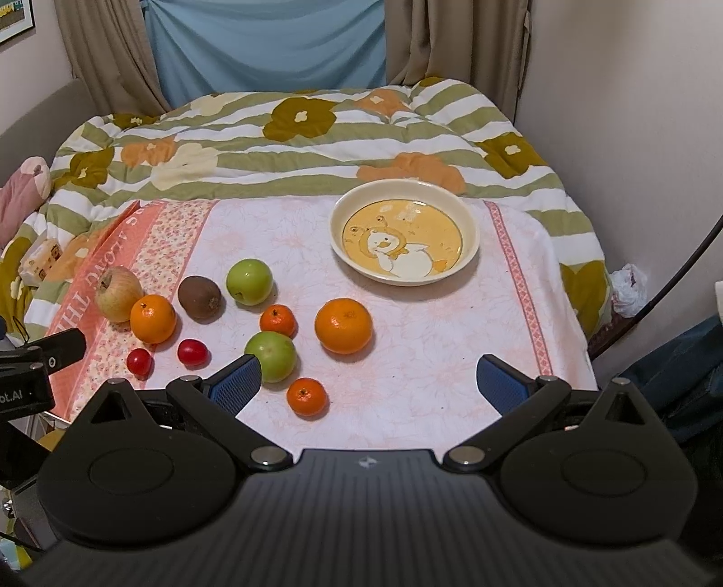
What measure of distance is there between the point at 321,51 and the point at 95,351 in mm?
1526

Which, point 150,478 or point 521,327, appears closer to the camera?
point 150,478

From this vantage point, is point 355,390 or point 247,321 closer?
point 355,390

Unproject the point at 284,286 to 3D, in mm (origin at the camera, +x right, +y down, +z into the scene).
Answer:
(-103, 9, 411)

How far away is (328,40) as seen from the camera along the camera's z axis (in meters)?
1.273

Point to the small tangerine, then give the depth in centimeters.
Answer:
(307, 396), 29.3 centimeters

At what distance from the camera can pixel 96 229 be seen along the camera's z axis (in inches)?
30.92

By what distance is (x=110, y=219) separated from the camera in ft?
2.665

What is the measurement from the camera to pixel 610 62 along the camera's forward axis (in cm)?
66.8

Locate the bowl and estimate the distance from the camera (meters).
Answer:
[470, 235], 0.437 meters

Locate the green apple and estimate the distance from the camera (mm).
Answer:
(270,356), 303 mm

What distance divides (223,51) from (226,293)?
1.481 metres

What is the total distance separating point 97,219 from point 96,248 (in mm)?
612

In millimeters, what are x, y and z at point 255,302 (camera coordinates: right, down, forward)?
(-129, 26, 374)

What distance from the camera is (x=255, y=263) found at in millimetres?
373

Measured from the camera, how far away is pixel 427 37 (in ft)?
3.430

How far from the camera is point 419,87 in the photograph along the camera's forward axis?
1200mm

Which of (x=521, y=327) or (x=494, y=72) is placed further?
(x=494, y=72)

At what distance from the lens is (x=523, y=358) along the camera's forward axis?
0.344 metres

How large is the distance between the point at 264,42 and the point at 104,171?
0.932 metres
